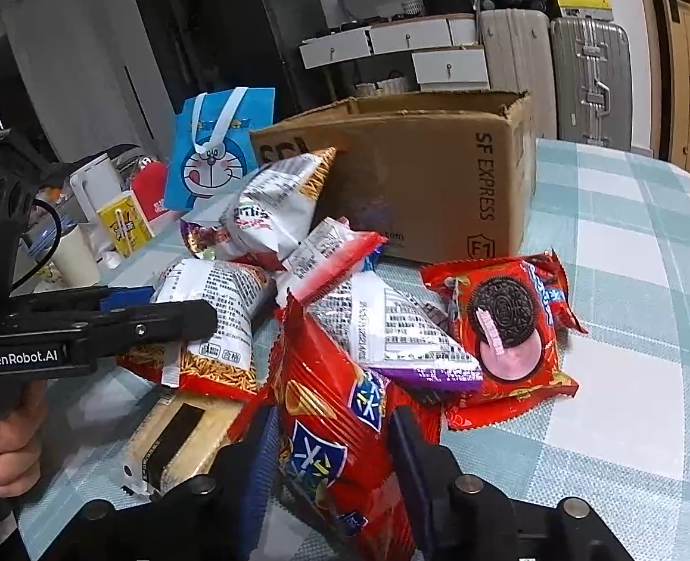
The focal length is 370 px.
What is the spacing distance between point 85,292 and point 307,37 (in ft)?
7.434

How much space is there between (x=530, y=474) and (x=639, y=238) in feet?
0.775

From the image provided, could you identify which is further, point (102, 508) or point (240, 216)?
point (240, 216)

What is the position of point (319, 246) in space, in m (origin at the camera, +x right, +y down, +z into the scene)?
(-0.013, -0.017, 0.184)

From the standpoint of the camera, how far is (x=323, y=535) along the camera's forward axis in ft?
0.402

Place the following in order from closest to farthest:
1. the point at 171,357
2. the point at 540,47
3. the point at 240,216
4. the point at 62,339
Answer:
1. the point at 62,339
2. the point at 171,357
3. the point at 240,216
4. the point at 540,47

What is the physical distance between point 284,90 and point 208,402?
2.148 m

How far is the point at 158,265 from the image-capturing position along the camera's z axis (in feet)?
1.243

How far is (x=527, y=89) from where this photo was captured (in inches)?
51.60

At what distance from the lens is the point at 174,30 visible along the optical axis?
2029mm

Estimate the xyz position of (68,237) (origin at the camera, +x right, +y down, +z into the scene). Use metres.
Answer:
(-0.506, -0.097, 0.534)

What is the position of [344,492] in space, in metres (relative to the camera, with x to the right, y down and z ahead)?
(0.000, 0.066, 0.102)

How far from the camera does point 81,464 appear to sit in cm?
16.8

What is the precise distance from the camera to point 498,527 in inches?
2.23

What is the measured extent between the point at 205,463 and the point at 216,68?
8.678 ft

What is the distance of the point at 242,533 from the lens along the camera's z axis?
0.061 m

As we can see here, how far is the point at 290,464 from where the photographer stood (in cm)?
10.9

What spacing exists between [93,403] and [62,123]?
11.207 ft

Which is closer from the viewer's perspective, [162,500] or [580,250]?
[162,500]

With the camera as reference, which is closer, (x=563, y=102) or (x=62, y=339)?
(x=62, y=339)

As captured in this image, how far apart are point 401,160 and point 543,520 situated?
0.192 m

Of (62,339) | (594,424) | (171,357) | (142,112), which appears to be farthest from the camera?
(142,112)

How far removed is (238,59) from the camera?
1.961 metres
